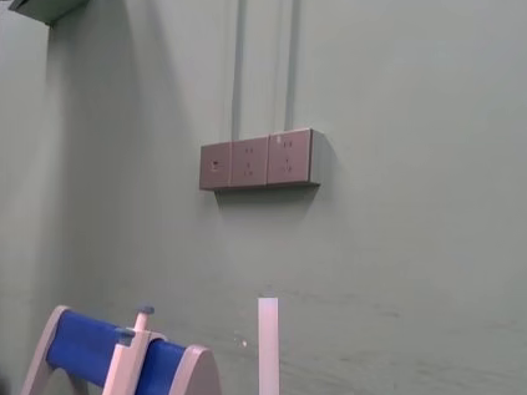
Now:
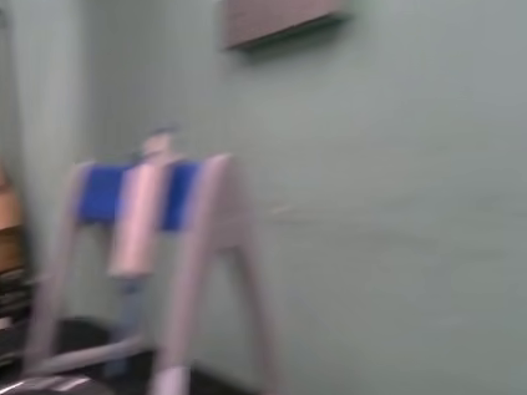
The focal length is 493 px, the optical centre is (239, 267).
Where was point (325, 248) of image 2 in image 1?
[284, 391]
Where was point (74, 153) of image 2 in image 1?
[40, 251]
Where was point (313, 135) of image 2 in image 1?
[279, 282]
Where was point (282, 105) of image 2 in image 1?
[252, 249]
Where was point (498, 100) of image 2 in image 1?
[448, 285]
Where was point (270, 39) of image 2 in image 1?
[246, 189]
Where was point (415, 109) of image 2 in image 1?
[374, 277]
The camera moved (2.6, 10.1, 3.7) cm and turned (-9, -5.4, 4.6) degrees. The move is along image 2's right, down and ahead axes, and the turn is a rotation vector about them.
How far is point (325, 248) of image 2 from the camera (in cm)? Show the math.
Same point in image 1: (284, 391)
Lens distortion: small
With the camera's turn undone = (284, 391) rotated by (9, 5.4, -4.6) degrees = (336, 307)
Shift in y = 307 - 248 = 59 px
Pixels from centre = 307 - 267 = 40 px
Depth = (focal length * move down - pixels from centre * move ahead) / shift = (493 * 10.1 - 40 * 3.7) / 59 = (4979.3 - 148) / 59 = 4831.3 / 59 = 81.9 cm
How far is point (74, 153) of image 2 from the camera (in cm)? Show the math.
Same point in image 1: (40, 251)
Lens distortion: small
With the camera's turn undone = (40, 251) rotated by (9, 5.4, -4.6) degrees = (86, 188)
Shift in y = 188 - 153 = 35 px
Pixels from centre = 188 - 267 = -79 px
Depth = (focal length * move down - pixels from centre * move ahead) / shift = (493 * 10.1 - (-79) * 3.7) / 35 = (4979.3 - (-292.3)) / 35 = 5271.6 / 35 = 150.6 cm
